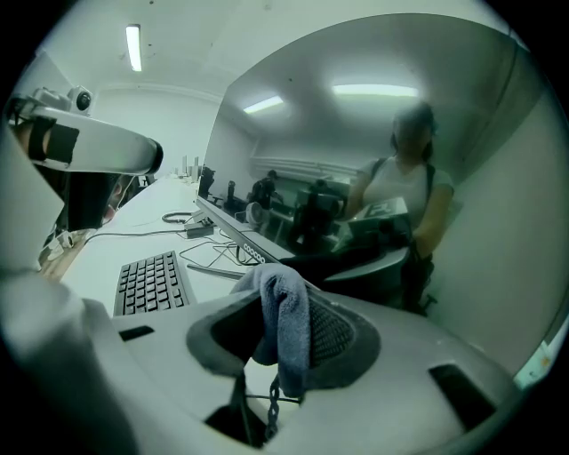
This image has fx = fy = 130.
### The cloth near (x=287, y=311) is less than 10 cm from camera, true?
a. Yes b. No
a

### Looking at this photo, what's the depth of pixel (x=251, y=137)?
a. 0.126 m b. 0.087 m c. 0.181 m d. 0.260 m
c

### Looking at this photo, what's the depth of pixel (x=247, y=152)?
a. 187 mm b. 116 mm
a

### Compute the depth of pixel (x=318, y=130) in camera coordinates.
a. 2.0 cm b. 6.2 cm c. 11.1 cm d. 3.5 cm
c

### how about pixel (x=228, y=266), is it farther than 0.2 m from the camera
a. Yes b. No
a

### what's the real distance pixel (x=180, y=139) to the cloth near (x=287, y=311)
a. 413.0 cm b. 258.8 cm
a

